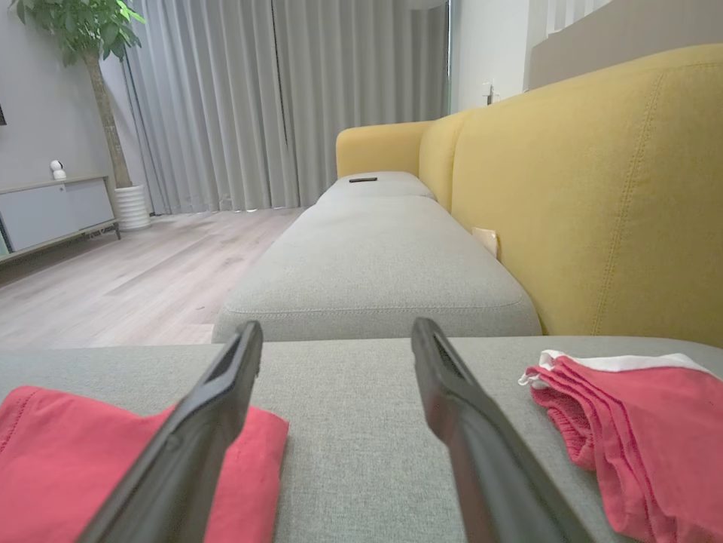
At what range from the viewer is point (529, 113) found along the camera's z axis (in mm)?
806

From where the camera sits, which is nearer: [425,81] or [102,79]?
[102,79]

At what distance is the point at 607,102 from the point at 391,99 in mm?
3241

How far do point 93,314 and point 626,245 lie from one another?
1761 millimetres

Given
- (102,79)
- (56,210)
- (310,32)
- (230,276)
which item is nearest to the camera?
(230,276)

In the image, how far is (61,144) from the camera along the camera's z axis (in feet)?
8.818

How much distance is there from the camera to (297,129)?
3576mm

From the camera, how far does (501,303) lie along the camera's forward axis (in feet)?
2.005

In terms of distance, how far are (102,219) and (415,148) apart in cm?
233.4

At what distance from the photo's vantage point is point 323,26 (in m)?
3.317

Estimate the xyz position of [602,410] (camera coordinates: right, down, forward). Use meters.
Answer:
(0.140, 0.081, 0.219)

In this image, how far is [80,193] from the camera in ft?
7.913

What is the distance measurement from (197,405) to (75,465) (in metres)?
0.202

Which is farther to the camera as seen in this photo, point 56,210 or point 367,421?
point 56,210

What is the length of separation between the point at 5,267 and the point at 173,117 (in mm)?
2061

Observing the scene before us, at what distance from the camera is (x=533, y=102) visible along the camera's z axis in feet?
2.730

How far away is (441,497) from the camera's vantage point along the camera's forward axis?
0.215 m

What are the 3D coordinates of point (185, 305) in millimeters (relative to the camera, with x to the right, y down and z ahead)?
(-735, 139, 1492)

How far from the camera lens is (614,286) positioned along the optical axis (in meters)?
0.519

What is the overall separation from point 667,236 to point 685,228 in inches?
0.78

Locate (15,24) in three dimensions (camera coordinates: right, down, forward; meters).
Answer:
(-2.327, -1.679, 2.335)

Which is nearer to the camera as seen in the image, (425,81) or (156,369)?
(156,369)

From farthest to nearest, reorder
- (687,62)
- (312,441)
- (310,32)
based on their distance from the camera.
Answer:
1. (310,32)
2. (687,62)
3. (312,441)
